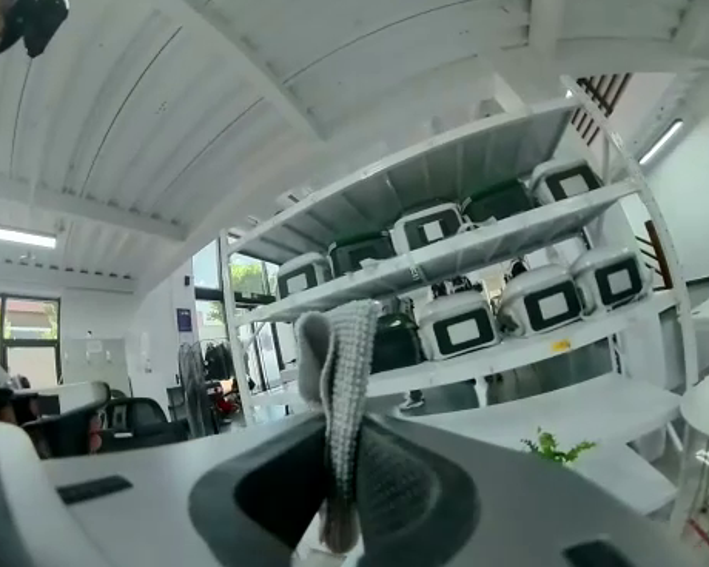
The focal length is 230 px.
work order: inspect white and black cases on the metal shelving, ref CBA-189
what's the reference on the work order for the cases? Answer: the work order reference is CBA-189.
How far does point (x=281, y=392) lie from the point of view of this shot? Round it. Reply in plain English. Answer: 99 centimetres, roughly.
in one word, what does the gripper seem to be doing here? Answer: holding
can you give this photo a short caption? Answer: gripper holding fabric near storage shelves
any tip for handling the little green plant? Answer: avoid crushing its leaves
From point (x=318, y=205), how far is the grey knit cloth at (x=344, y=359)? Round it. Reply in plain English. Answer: 111 centimetres or so.
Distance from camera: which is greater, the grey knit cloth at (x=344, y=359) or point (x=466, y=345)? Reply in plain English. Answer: Point (x=466, y=345), it's more distant.
